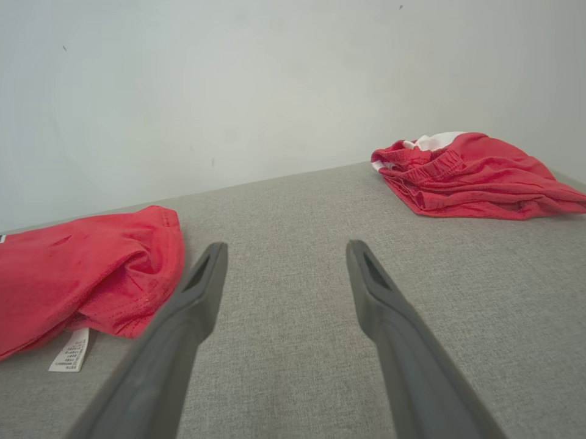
Query: How much more depth does the point at (x=179, y=21) have than the jersey at (x=28, y=286)?
Result: 12.7 inches
Query: How much more depth does the point at (x=583, y=53) have than the point at (x=501, y=181)?
Result: 11.3 inches
Query: How much more depth does the point at (x=234, y=104) have than the point at (x=461, y=242)?
Result: 13.1 inches
